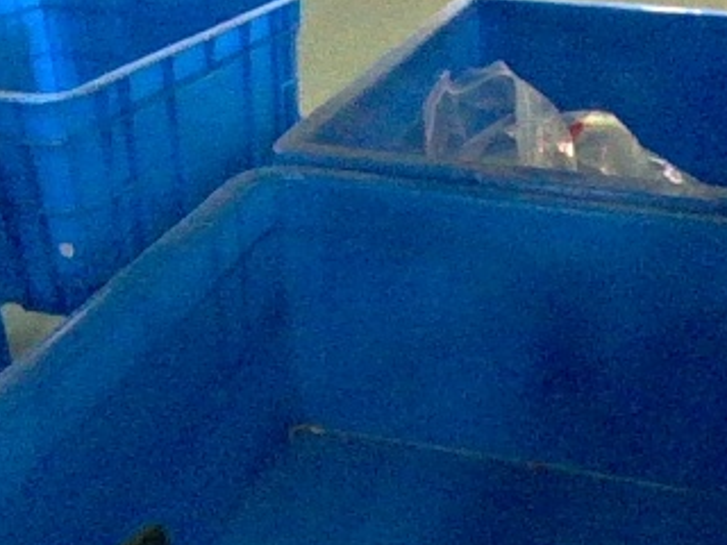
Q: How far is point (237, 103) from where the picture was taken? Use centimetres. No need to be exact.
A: Close to 85 centimetres.
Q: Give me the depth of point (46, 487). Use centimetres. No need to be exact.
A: Estimated at 32 centimetres.
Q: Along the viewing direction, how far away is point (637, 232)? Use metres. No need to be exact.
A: About 0.44 metres.
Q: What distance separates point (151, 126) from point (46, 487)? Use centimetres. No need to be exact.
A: About 43 centimetres.
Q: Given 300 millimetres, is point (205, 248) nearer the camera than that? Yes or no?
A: No
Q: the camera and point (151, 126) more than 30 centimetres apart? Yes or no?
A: Yes
